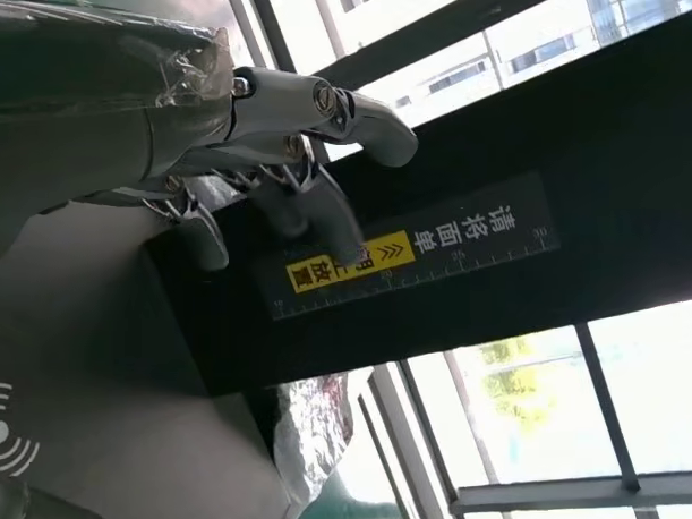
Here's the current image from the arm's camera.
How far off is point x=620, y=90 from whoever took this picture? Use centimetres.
I'd say 28.5 centimetres.
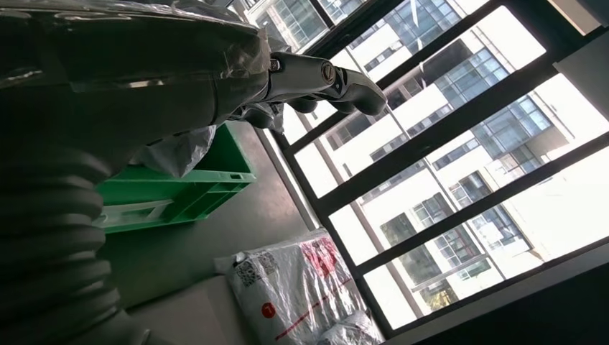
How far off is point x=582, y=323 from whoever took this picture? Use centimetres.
I'd say 23.3 centimetres.
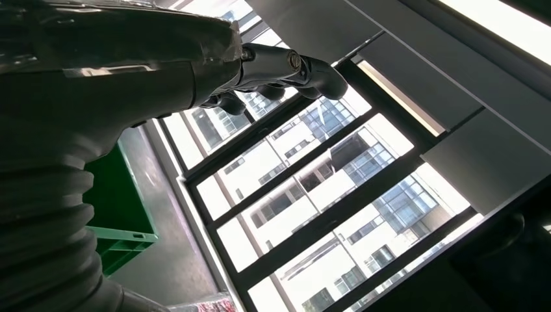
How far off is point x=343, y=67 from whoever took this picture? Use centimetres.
I'd say 325.1 centimetres.
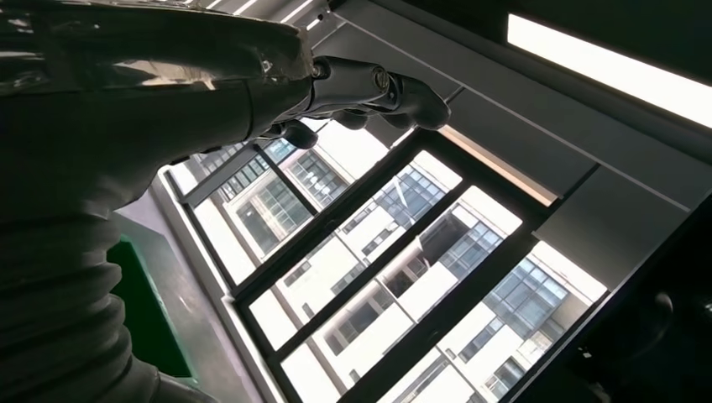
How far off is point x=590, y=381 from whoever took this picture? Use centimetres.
I'd say 28.1 centimetres.
